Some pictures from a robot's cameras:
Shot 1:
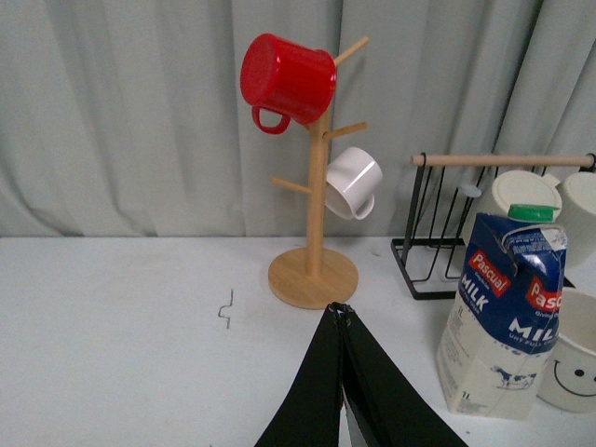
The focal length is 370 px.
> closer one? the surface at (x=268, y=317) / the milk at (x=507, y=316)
The milk at (x=507, y=316).
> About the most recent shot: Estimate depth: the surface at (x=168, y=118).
~46.9 cm.
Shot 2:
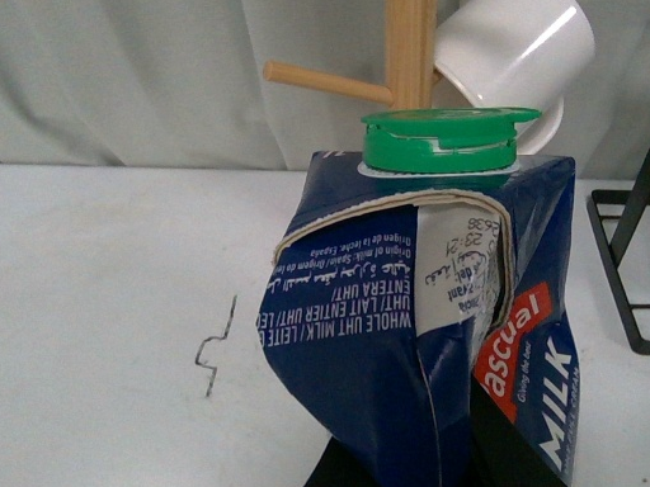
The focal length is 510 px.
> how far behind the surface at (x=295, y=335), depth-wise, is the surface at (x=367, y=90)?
~14.6 cm.
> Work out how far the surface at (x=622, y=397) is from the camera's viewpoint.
~26.2 cm.
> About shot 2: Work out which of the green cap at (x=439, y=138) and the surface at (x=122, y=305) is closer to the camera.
The green cap at (x=439, y=138).
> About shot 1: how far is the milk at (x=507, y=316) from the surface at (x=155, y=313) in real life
~39.1 cm.
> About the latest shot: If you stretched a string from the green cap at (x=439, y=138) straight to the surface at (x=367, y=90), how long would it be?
~14.1 cm.
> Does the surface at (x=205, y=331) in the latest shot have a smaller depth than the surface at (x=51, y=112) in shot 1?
Yep.
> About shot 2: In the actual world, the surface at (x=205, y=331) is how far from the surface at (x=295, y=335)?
~26.9 cm.
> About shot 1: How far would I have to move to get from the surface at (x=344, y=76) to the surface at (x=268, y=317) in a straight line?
~30.8 cm.
